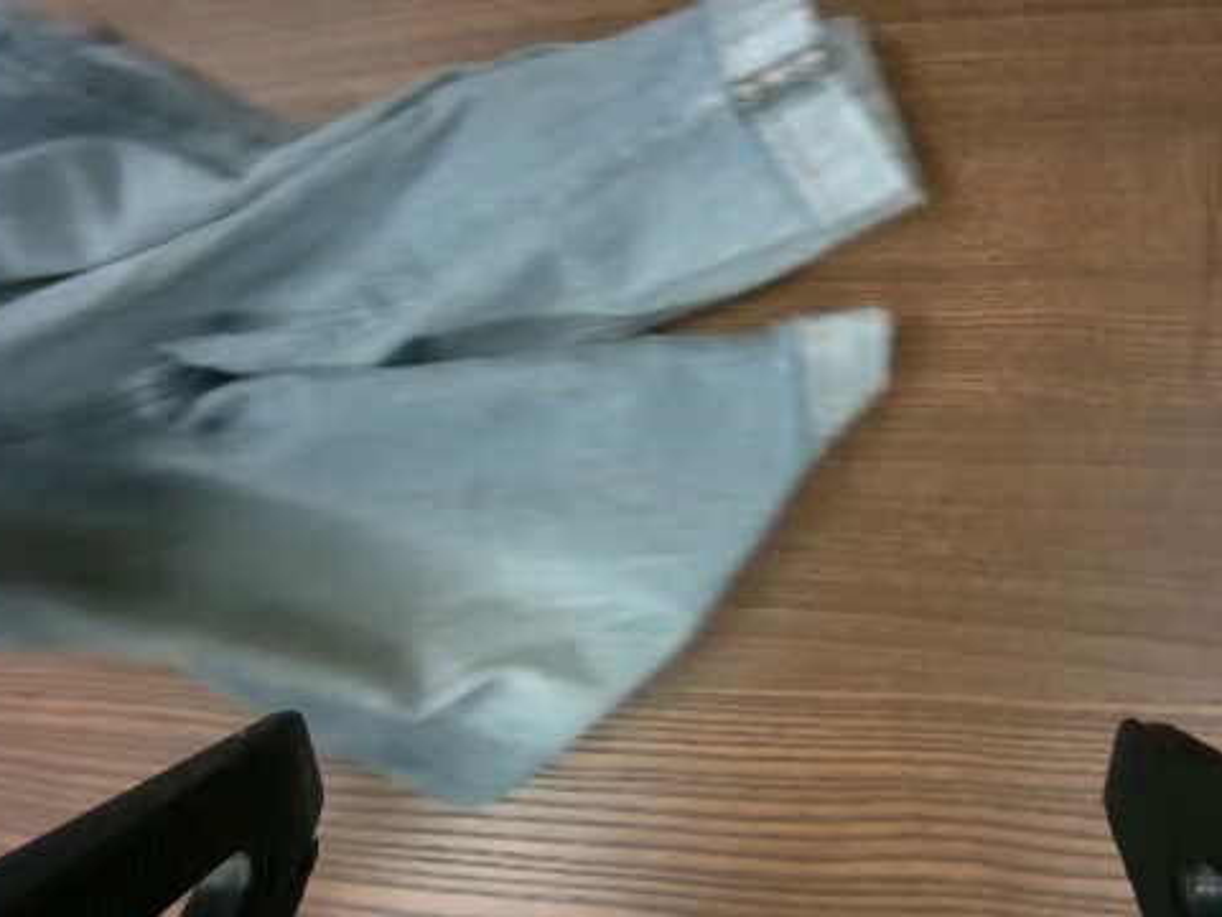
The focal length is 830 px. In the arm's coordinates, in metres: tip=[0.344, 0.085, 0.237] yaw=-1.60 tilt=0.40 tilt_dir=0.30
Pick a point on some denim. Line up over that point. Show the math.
Denim: pixel (339, 472)
Spot straight below the gripper: (814, 509)
Error right in the picture ~ -0.211 m
Error up in the picture ~ 0.012 m
Picture right, in the arm's axes = (cos(yaw), sin(yaw)) = (cos(-1.60), sin(-1.60)) = (-0.029, -1.000)
Picture up, in the arm's axes = (-sin(yaw), cos(yaw)) = (1.000, -0.029)
Move = error right * picture right + error up * picture up = -0.211 * (-0.029, -1.000) + 0.012 * (1.000, -0.029) = (0.018, 0.211) m
Target = tip + move = (0.344, 0.085) + (0.018, 0.211) = (0.362, 0.296) m
Distance to move = sqrt(0.018**2 + 0.211**2) = 0.212 m
Lined up before moving (within 0.02 m)? 0.212 >= 0.02, so no
